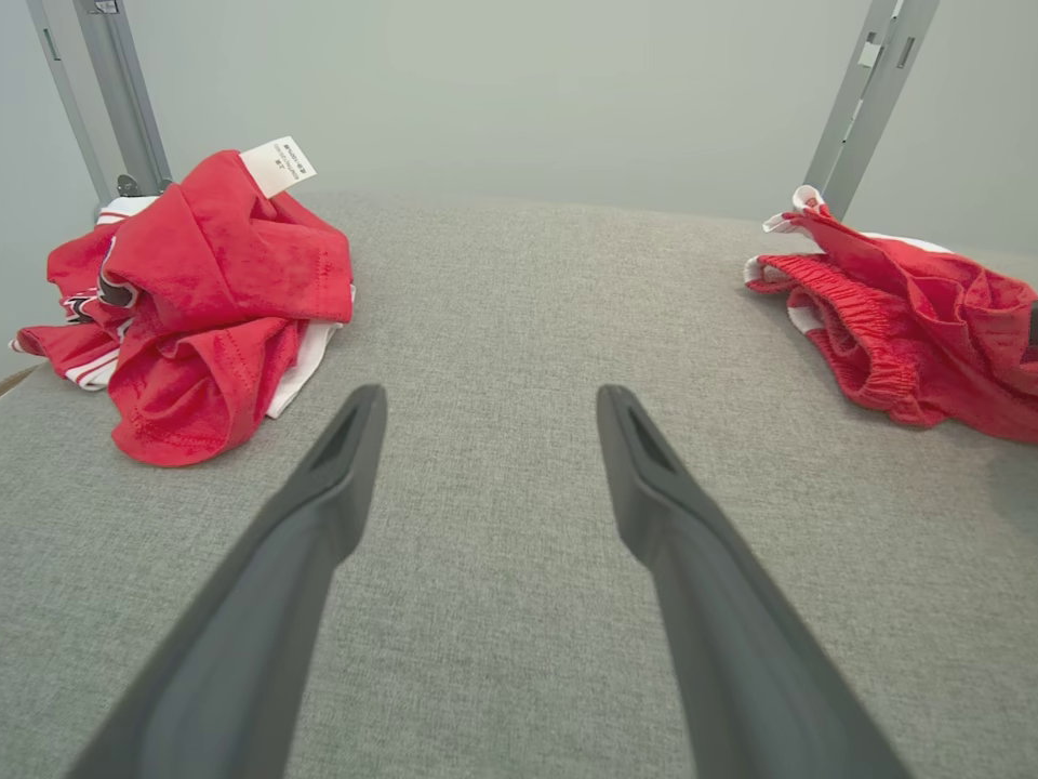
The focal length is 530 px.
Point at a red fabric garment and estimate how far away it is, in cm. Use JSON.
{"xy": [914, 320], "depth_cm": 24.4}
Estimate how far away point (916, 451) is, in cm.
23.7
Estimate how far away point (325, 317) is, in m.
0.27
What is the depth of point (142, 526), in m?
0.21
